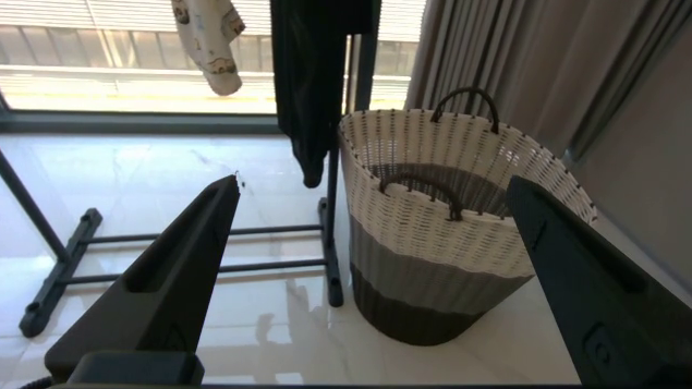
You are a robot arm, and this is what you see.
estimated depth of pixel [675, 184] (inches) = 40.3
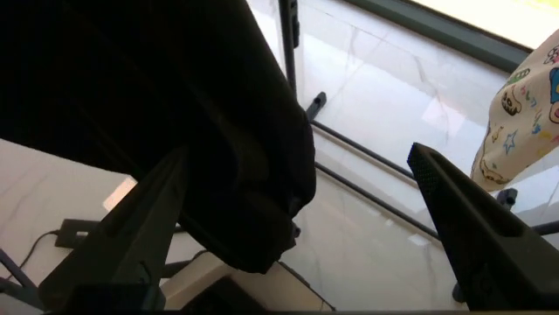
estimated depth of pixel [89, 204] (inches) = 40.0
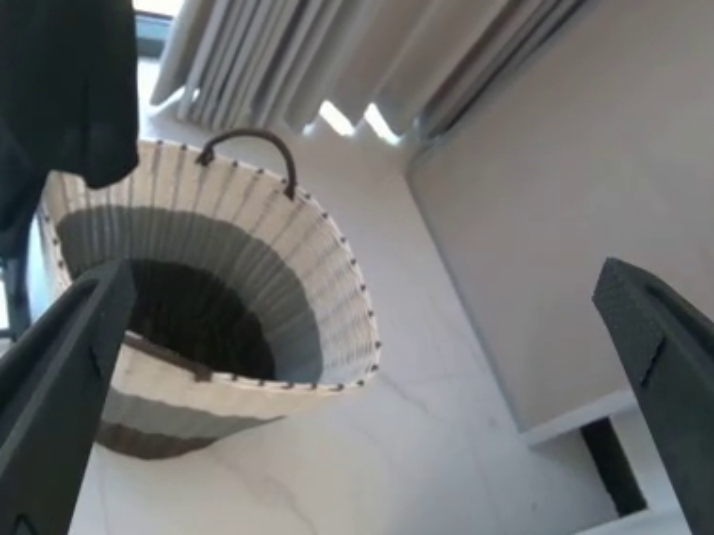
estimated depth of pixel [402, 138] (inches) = 66.7
